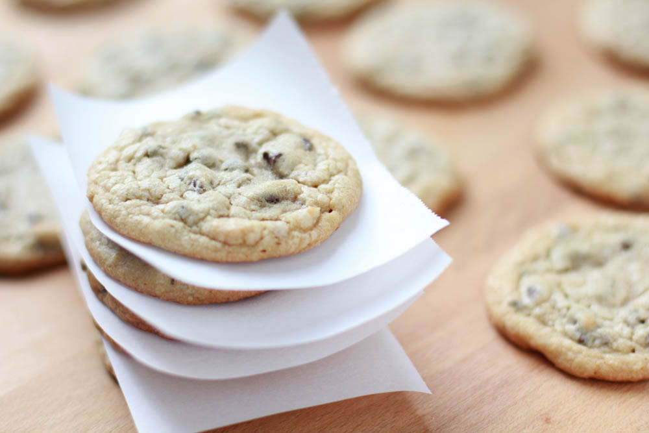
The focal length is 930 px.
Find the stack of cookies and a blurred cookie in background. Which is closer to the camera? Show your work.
Stack of cookies: pixel (240, 241), depth ≈ 24.0 cm
Blurred cookie in background: pixel (157, 61), depth ≈ 40.9 cm
Comparison: 24.0 < 40.9
Answer: stack of cookies
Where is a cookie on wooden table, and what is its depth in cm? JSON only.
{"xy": [226, 184], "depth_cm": 25.7}
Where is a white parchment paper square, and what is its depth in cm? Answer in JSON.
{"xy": [287, 95], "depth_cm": 30.3}
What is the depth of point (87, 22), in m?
0.454
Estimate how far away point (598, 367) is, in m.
0.269
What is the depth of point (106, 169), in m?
0.260
